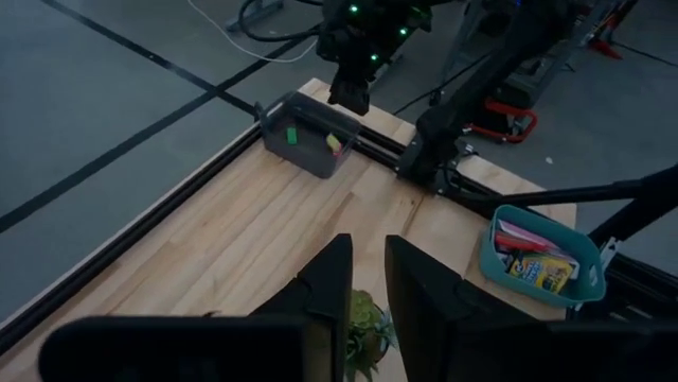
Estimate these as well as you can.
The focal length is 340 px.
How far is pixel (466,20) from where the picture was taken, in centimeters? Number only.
235.4

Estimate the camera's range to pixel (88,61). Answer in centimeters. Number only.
214.6

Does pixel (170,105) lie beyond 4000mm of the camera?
no

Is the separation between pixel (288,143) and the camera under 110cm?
yes

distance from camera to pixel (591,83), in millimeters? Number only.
3118

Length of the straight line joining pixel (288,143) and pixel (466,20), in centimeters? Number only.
217.0

